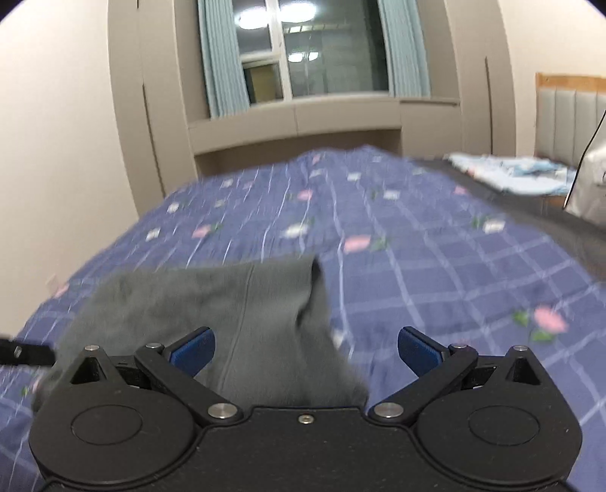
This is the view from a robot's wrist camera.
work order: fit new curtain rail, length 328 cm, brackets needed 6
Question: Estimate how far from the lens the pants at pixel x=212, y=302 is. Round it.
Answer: I'd estimate 22 centimetres.

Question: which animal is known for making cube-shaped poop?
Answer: the wombat

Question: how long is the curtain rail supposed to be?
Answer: 328 cm

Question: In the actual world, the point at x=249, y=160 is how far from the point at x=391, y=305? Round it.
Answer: 177 centimetres

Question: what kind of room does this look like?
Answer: a bedroom

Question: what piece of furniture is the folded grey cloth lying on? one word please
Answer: bed

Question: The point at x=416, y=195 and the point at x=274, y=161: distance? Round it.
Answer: About 141 centimetres, straight-line.

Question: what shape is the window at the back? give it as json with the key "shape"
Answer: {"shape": "rectangle"}

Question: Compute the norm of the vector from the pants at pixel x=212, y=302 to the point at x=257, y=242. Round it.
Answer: ~29 centimetres

